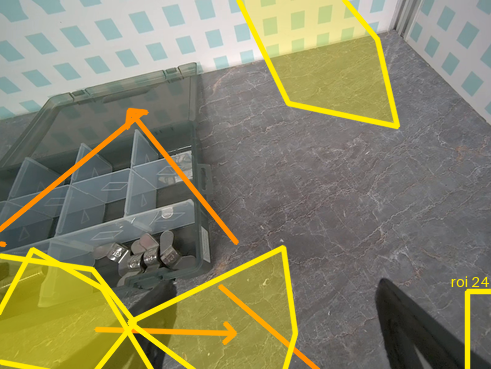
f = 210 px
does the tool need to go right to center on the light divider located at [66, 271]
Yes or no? no
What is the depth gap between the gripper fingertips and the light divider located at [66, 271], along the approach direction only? about 91 millimetres
